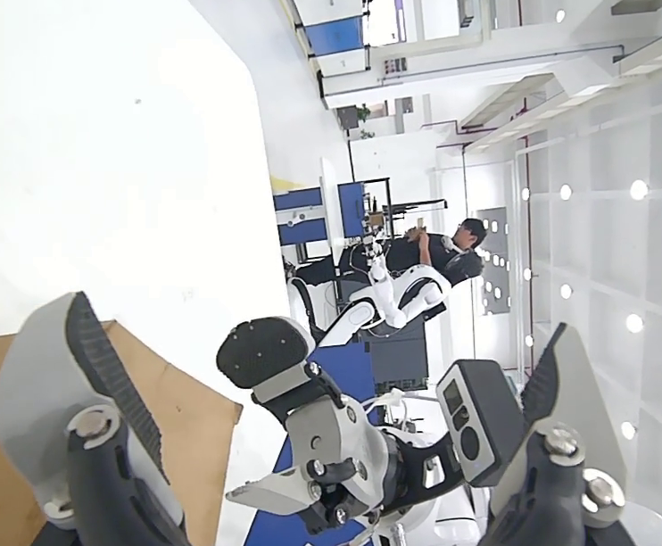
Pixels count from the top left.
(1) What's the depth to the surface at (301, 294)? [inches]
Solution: About 110.6in from the camera.
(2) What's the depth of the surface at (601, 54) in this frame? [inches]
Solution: Depth: 182.4in.
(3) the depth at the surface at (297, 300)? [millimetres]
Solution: Looks like 2730mm.
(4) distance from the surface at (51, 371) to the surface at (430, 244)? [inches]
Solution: My estimate is 109.1in.
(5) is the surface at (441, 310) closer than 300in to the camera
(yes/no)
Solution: Yes.
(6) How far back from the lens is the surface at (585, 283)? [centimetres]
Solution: The surface at (585, 283) sits about 565.7cm away.
